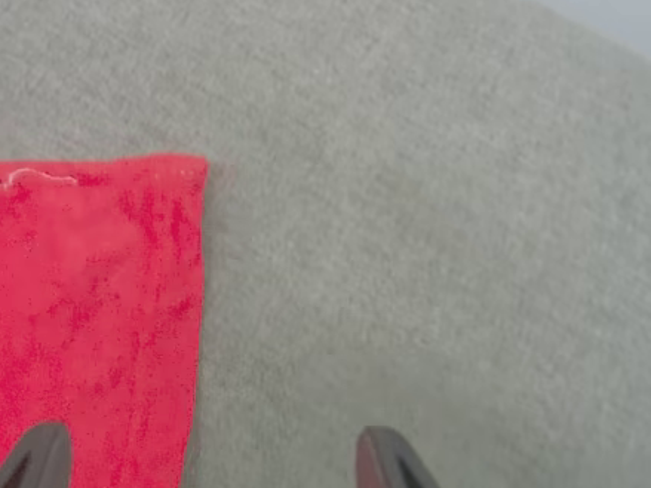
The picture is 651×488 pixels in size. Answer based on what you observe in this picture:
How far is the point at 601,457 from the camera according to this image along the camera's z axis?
0.236 meters

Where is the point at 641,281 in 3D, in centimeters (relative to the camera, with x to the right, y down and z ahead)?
(10.4, 1.3, 26.7)

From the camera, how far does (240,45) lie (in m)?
0.262

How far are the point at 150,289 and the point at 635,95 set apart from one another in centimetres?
20.1

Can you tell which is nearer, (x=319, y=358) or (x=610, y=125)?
(x=319, y=358)

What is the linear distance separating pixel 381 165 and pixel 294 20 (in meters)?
0.064

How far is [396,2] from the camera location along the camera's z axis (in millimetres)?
292

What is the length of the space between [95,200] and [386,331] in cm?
9.8

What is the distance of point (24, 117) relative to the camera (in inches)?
8.91

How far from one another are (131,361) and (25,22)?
123mm

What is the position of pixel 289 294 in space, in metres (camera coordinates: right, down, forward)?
(-0.012, 0.015, 0.226)

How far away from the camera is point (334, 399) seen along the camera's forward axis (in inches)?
8.57

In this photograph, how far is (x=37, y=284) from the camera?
0.676 ft

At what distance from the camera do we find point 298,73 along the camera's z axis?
0.264 m

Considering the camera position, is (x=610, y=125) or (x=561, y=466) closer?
(x=561, y=466)

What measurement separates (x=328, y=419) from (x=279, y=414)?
15 millimetres

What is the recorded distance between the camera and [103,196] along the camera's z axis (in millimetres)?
222

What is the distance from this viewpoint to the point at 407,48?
0.283 m

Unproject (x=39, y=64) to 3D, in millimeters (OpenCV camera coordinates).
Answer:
(-95, -60, 236)

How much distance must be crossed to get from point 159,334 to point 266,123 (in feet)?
0.272
